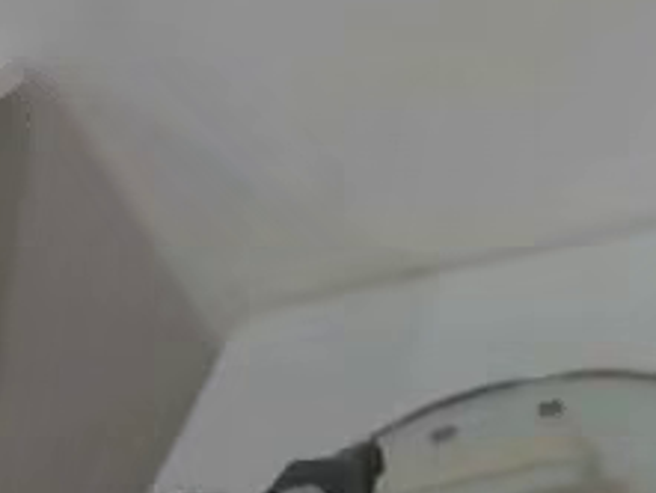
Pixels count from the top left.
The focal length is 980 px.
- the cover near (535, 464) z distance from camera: 14.5 in
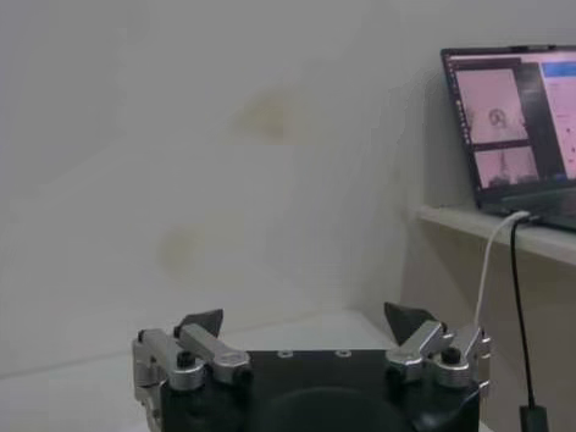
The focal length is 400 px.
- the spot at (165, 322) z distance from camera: 23.6 in
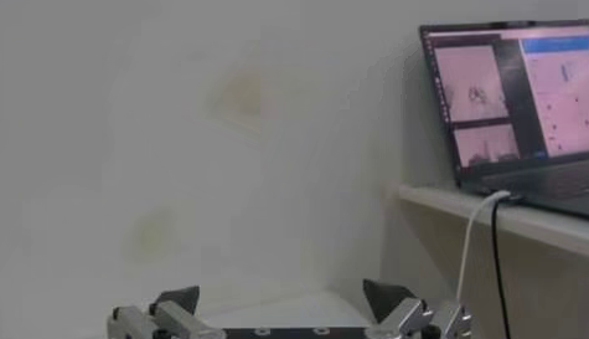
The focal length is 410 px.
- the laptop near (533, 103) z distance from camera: 28.3 in
